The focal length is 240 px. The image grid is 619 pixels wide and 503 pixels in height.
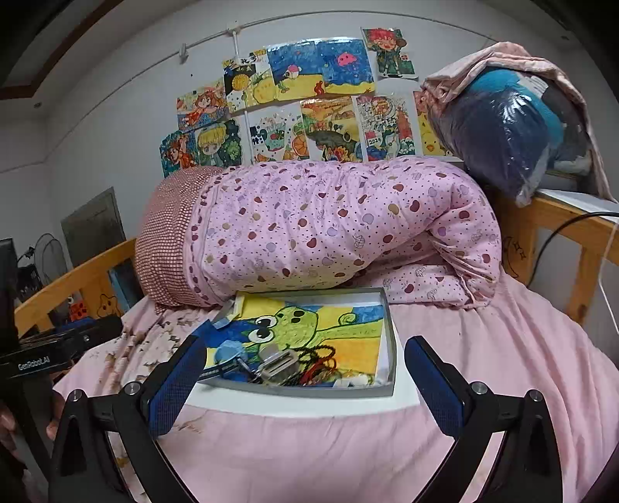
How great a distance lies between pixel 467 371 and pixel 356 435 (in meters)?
0.177

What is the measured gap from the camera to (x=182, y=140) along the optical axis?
1.033 metres

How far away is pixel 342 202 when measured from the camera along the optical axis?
43.3 centimetres

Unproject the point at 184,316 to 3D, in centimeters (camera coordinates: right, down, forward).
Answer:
(-32.8, 12.8, 57.6)

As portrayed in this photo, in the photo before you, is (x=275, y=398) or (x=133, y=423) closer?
(x=133, y=423)

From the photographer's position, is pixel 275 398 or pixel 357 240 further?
pixel 357 240

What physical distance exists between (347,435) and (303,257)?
0.996 ft

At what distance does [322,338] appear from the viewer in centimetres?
42.2

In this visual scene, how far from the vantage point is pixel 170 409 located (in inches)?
2.68

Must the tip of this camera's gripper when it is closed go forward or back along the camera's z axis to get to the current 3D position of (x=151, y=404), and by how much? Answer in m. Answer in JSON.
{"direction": "back", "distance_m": 0.072}

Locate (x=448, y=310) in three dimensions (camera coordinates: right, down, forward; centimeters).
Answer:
(27.8, 8.0, 40.0)

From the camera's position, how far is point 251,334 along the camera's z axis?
467 mm

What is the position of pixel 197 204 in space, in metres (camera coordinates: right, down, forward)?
(-0.282, -0.169, 0.561)

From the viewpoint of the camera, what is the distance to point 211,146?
1049mm

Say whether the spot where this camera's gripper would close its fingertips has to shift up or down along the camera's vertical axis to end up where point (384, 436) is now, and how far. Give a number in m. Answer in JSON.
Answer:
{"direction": "down", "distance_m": 0.165}

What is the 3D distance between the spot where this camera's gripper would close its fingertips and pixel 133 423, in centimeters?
9.9

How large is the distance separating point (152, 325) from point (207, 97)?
1142 millimetres

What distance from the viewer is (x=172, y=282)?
537 mm

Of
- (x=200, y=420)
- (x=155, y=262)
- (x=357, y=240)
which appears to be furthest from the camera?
(x=155, y=262)

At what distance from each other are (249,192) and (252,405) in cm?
45.1

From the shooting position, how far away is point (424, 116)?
93.5 cm

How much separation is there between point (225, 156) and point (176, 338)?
0.948 meters

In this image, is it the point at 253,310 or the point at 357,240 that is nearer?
the point at 357,240

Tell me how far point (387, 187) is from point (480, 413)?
409 mm

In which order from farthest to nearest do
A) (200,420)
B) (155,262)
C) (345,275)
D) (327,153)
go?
(327,153) > (155,262) > (345,275) > (200,420)

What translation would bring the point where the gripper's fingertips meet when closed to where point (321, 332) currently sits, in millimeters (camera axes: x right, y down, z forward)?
(28, 83, 310)

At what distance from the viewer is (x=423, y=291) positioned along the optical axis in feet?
1.441
